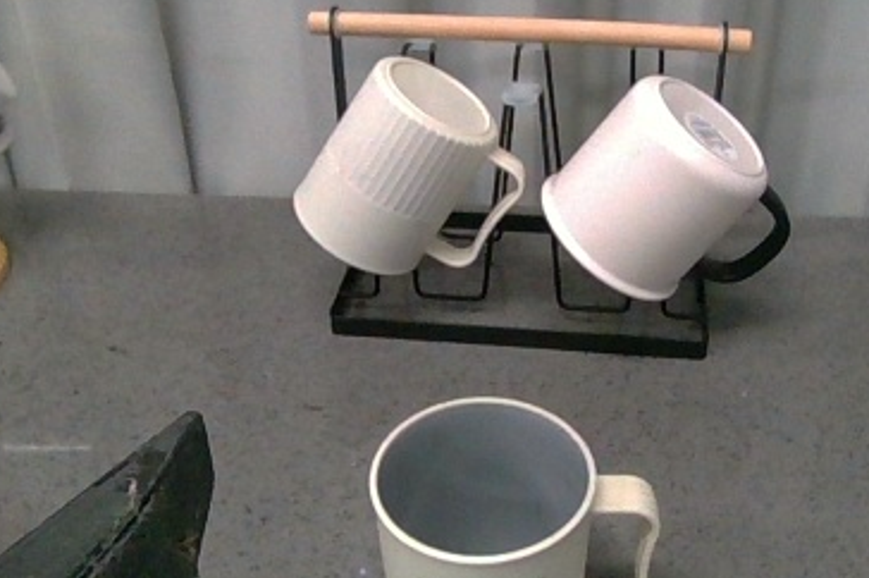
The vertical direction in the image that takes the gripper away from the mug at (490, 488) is up.
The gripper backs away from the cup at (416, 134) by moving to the right.
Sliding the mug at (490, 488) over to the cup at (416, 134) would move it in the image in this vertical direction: up.
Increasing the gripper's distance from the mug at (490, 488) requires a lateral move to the right.
